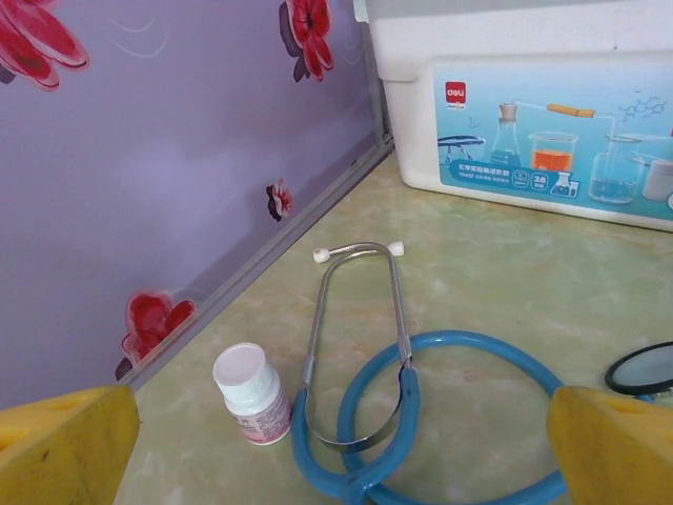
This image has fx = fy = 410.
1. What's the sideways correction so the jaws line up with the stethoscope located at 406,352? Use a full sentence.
The arm's lateral step to align the jaws with the stethoscope located at 406,352 is 3.4 cm right.
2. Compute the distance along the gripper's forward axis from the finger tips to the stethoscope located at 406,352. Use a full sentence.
In the pointing direction, the distance still to close between the jaws and the stethoscope located at 406,352 is 9.6 cm.
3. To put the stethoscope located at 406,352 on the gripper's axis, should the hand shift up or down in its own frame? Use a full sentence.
In gripper coordinates, the vertical direction toward the stethoscope located at 406,352 is down.
